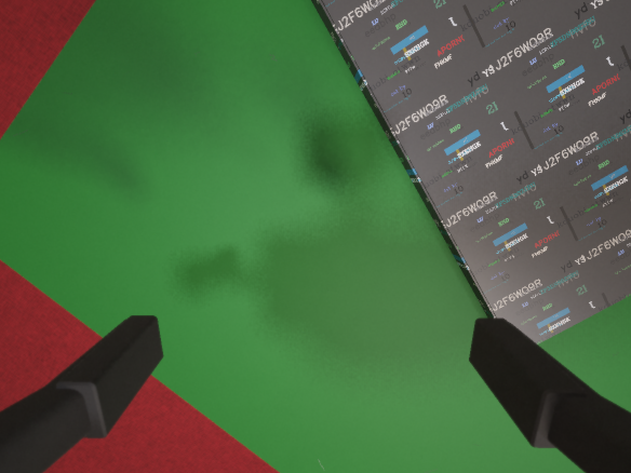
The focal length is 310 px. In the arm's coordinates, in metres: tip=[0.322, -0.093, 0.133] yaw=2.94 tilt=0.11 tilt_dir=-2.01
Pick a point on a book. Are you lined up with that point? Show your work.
Book: pixel (529, 109)
Going straight down, the gripper lands at: (309, 262)
Offset right in the image ≈ 0.115 m
Offset up in the image ≈ 0.086 m
Image right, in the arm's axes = (cos(yaw), sin(yaw)) = (cos(2.94), sin(2.94)) = (-0.980, 0.200)
Image up, in the arm's axes = (-sin(yaw), cos(yaw)) = (-0.200, -0.980)
Move = offset right × image right + offset up × image up = 0.115 × (-0.980, 0.200) + 0.086 × (-0.200, -0.980) = (-0.130, -0.061) m
Goal = tip + move = (0.322, -0.093) + (-0.130, -0.061) = (0.192, -0.154) m
Distance to move = √((-0.130)² + (-0.061)²) = 0.144 m
Lined up (within 0.02 m)? 0.144 ≥ 0.02, so no
